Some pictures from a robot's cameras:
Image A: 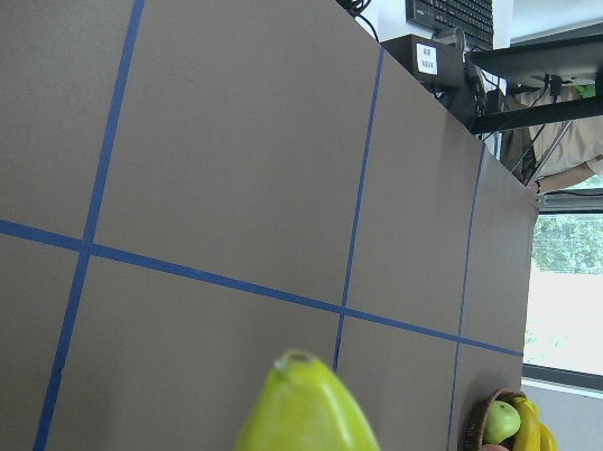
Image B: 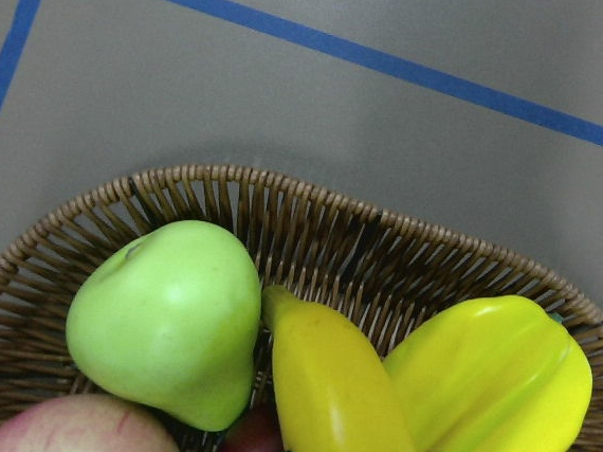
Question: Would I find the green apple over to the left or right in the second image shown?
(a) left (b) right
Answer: a

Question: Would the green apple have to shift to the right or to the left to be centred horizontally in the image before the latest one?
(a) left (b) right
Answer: a

